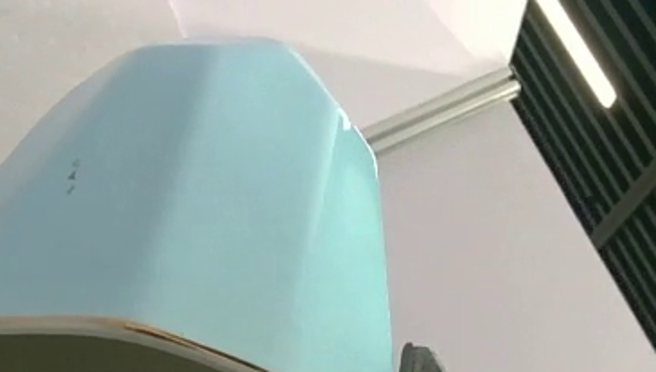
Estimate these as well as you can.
Figure out the depth difference between the spot at x=425, y=329 and the closer spot at x=313, y=302

78.9 cm

Along the viewing direction, how far away is the spot at x=322, y=202?

13.4 cm

distance from camera to the spot at x=177, y=173?

12.2 cm

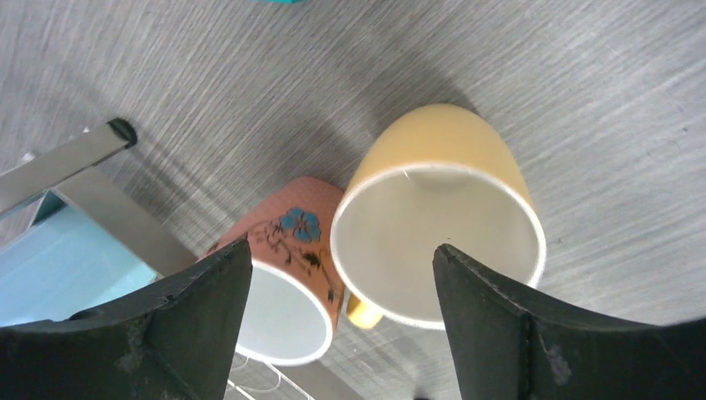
Along the viewing direction, how far away is the spot at x=683, y=287?

23.6 cm

distance from camera to the spot at x=311, y=342?

19.9 cm

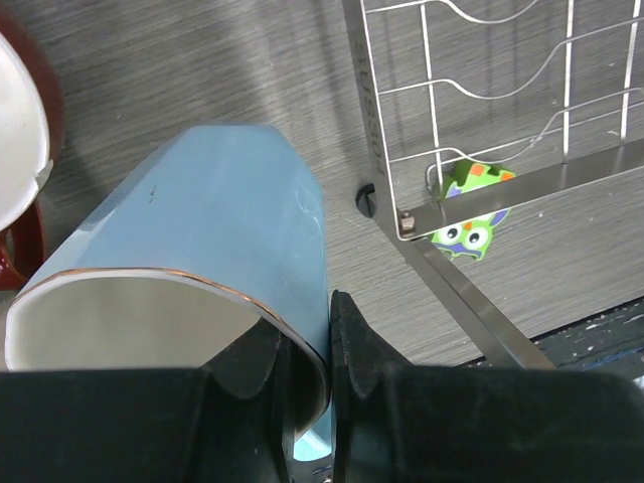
Along the viewing direction, how far away is the spot at x=305, y=411?

11.7 cm

distance from camera to the spot at x=272, y=397?

7.4 cm

